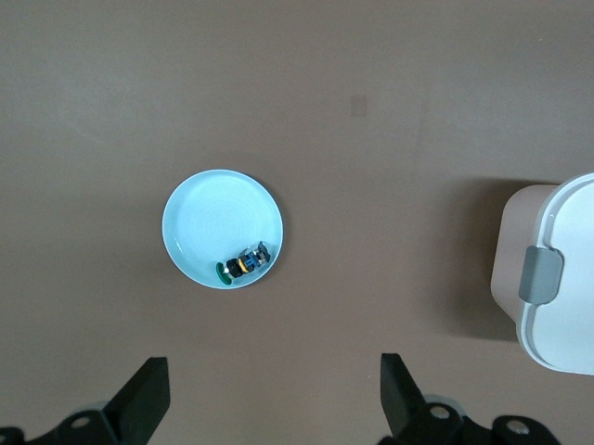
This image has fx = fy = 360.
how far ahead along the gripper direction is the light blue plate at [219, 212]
Around 39.8 centimeters.
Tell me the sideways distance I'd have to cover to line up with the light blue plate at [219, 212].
Left: 11.5 centimeters.
